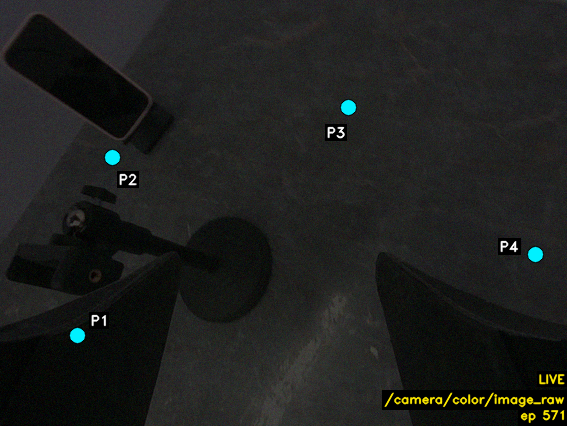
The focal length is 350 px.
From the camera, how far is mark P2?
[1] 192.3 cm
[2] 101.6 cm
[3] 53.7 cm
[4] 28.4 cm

[3]

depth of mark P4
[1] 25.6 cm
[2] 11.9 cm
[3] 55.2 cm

[1]

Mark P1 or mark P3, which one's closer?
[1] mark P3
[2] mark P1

[2]

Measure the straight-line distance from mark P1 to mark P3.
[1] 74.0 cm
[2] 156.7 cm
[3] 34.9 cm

[3]

